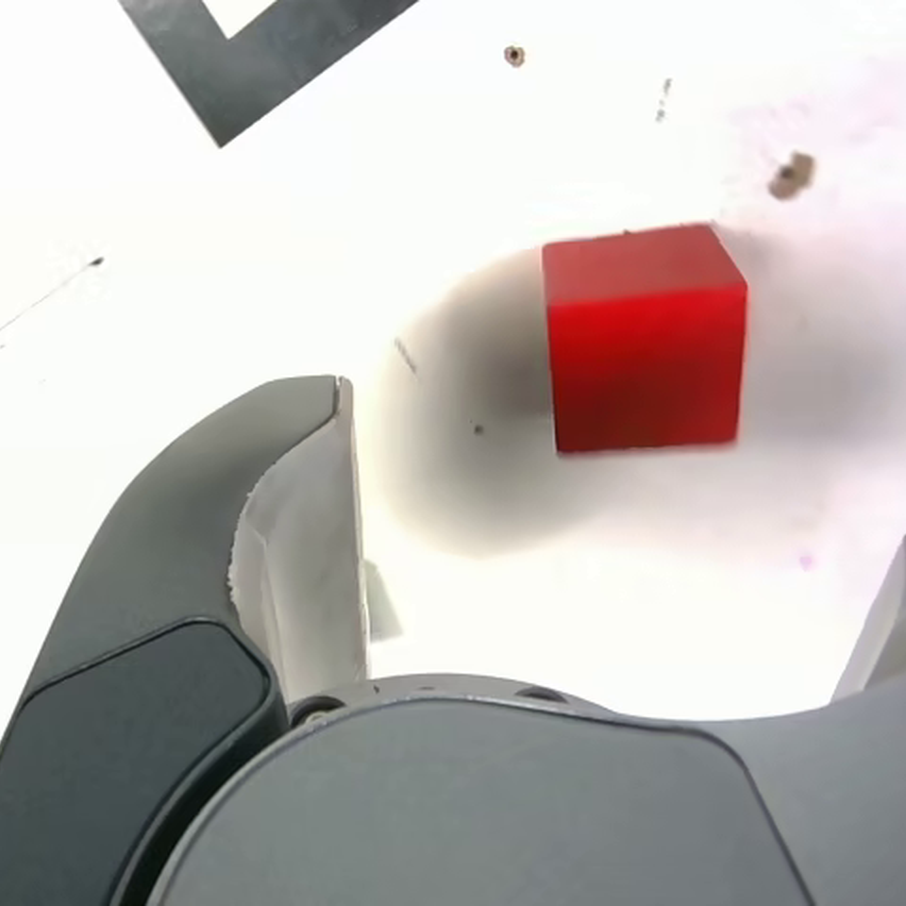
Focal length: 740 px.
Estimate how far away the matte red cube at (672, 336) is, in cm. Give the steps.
True span ~ 3.8 cm
Endpoints: (550, 345), (744, 331)
Span in the image = sqrt((744 - 550)**2 + (345 - 331)**2) = 195 px
Depth = focal length * true span / span in the image = 740 * 3.8 / 195 = 14.4 cm
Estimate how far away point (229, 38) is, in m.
0.173
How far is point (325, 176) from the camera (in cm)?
18.8
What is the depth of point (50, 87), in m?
0.187
